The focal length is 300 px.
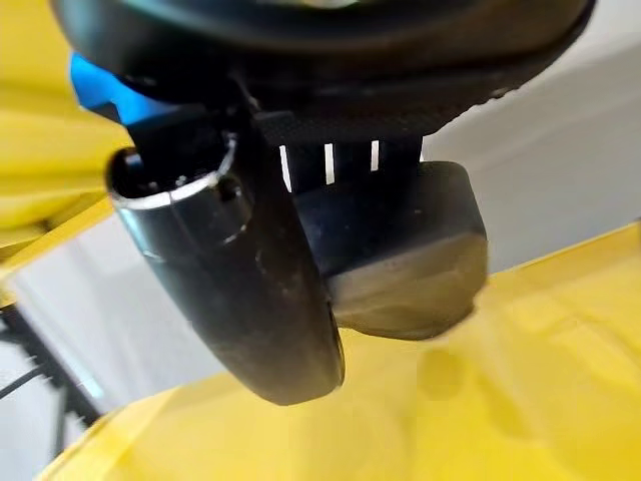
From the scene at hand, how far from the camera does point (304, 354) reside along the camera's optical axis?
0.08 meters

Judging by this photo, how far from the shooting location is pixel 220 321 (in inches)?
2.45

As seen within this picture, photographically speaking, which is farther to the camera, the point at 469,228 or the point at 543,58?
the point at 469,228

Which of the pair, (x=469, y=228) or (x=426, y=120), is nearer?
(x=426, y=120)

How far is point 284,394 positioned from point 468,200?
3.03 inches

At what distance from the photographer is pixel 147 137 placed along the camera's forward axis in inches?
2.10

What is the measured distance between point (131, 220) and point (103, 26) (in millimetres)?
27

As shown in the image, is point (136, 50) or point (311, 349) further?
point (311, 349)

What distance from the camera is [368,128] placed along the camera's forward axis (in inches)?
2.40

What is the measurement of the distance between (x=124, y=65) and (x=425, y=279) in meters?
0.08

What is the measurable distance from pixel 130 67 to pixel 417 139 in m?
0.08

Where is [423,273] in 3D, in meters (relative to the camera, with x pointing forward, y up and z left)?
(0.084, -0.006, -0.029)

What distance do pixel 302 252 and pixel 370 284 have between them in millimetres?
25

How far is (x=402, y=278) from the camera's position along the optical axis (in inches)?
3.28

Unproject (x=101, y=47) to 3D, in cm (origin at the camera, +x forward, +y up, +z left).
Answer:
(4.4, 2.9, 3.1)

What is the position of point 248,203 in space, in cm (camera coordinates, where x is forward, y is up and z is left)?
(5.5, 0.8, 1.3)

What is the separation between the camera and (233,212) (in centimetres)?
5.3

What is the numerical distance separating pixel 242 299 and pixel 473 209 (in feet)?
0.23

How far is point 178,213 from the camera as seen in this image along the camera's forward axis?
49 mm

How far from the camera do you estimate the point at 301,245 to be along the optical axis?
68mm

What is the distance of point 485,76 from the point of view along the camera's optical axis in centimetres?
5.0
